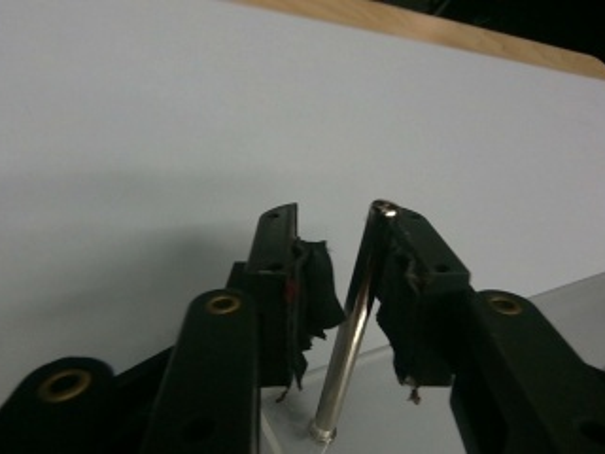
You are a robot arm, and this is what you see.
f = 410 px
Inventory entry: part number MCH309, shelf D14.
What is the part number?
MCH309

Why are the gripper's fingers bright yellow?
The gripper's fingers are black, not bright yellow.

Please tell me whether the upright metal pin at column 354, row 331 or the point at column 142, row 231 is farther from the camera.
the point at column 142, row 231

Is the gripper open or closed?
Partly open

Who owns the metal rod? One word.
Unknown

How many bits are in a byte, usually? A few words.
Eight bits

